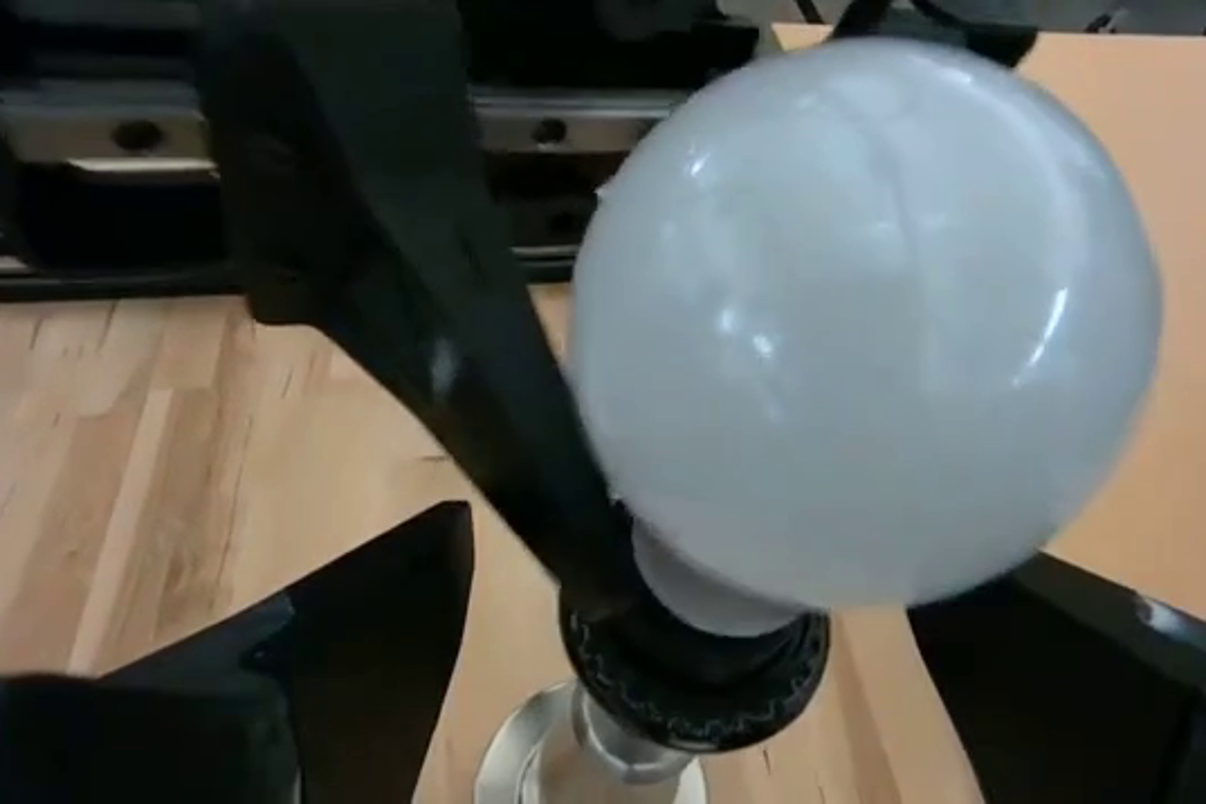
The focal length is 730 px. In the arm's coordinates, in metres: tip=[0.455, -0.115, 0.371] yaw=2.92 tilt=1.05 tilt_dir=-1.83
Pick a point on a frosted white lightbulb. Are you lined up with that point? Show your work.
Frosted white lightbulb: at (942, 302)
Where the gripper would land if lowered vertically: (689, 527)
Error right in the image ≈ 0.014 m
Error up in the image ≈ -0.007 m (measured in the arm's xy plane; from this camera angle, the point appears above the landing spot)
Image right, in the arm's axes = (cos(yaw), sin(yaw)) = (cos(2.92), sin(2.92)) = (-0.976, 0.220)
Image up, in the arm's axes = (-sin(yaw), cos(yaw)) = (-0.220, -0.976)
Move = error right * image right + error up * image up = 0.014 * (-0.976, 0.220) + (-0.007) * (-0.220, -0.976) = (-0.012, 0.010) m
New position = tip + move = (0.455, -0.115) + (-0.012, 0.010) = (0.443, -0.105) m
Length of the move = sqrt((-0.012)^2 + 0.010^2) = 0.016 m
Lined up (within 0.02 m)? 0.016 < 0.02, so yes
